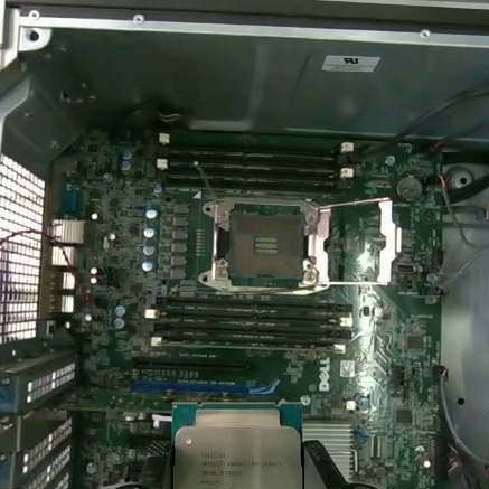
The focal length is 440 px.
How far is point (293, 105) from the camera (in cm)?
30.9
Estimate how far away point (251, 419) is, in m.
0.15
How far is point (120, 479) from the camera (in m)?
0.34
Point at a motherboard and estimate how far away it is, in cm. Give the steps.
Location: (257, 267)
Edges: (53, 315), (440, 318)
Size in pixels = √((440 - 53)² + (318 - 315)²) = 387 px
True size ≈ 30.5 cm
Depth = focal length · true size / size in pixels = 440 · 30.5 / 387 = 34.7 cm
